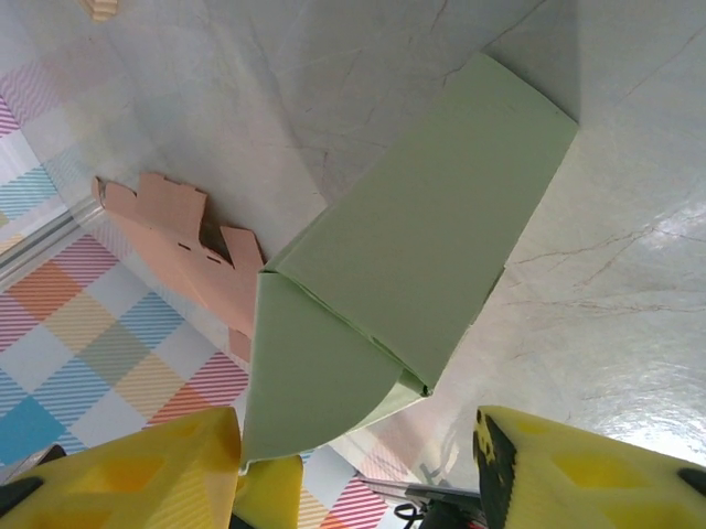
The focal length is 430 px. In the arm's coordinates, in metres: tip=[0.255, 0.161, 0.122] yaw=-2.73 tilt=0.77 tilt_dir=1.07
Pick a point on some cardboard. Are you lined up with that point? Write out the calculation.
Cardboard: at (368, 302)
Spot straight below the gripper: (553, 161)
Error right in the image ≈ -0.010 m
Error up in the image ≈ 0.017 m (measured parallel to the ground, though from here the point appears below the landing spot)
Image right, in the arm's axes = (cos(yaw), sin(yaw)) = (cos(-2.73), sin(-2.73)) = (-0.916, -0.400)
Image up, in the arm's axes = (-sin(yaw), cos(yaw)) = (0.400, -0.916)
Move = error right × image right + error up × image up = -0.010 × (-0.916, -0.400) + 0.017 × (0.400, -0.916) = (0.016, -0.012) m
Goal = tip + move = (0.255, 0.161) + (0.016, -0.012) = (0.271, 0.149) m
Length of the move = √(0.016² + (-0.012)²) = 0.02000 m
Lined up (within 0.02 m)? 0.02000 ≥ 0.02, so no
